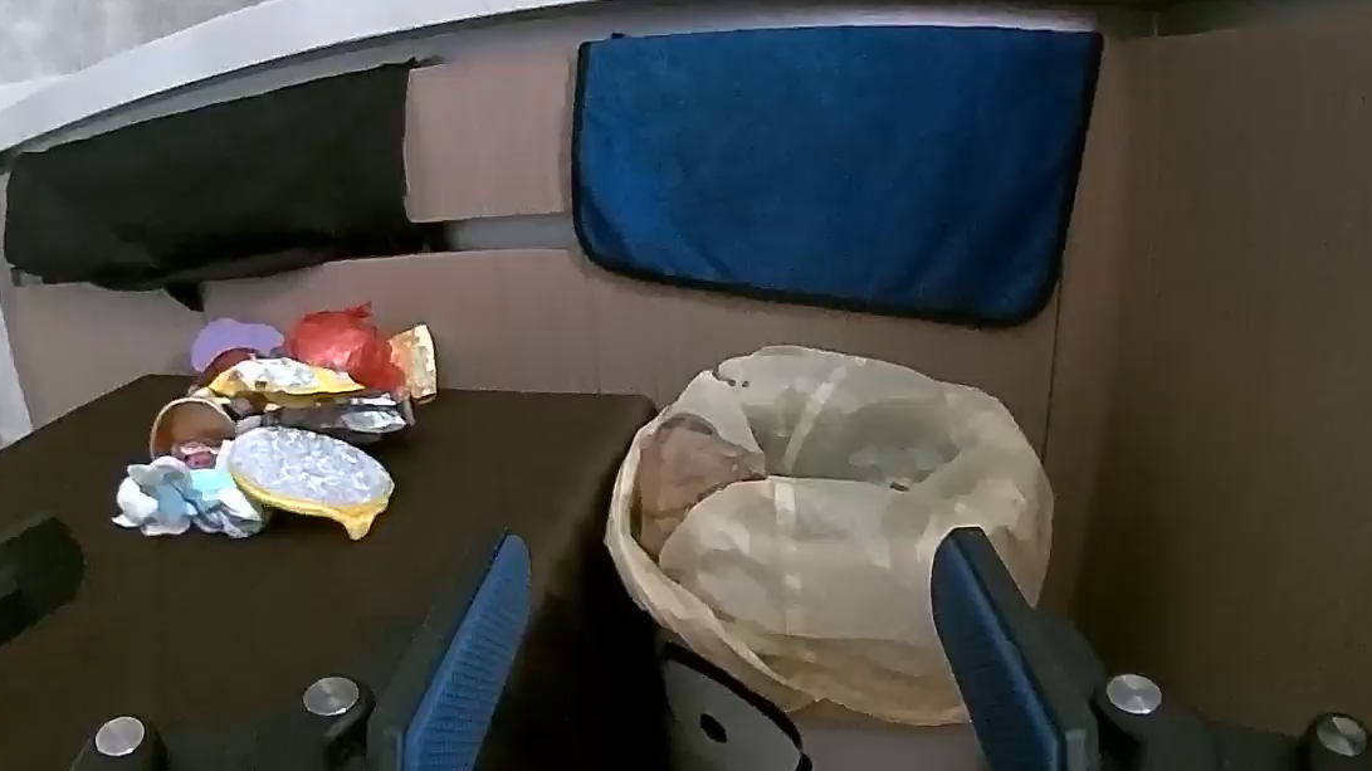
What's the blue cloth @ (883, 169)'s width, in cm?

roughly 20.3 centimetres

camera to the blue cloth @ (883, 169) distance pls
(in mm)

roughly 537 millimetres

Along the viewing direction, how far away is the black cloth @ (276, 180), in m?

roughly 0.594 metres

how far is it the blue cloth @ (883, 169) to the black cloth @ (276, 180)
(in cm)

roughly 51.6 centimetres

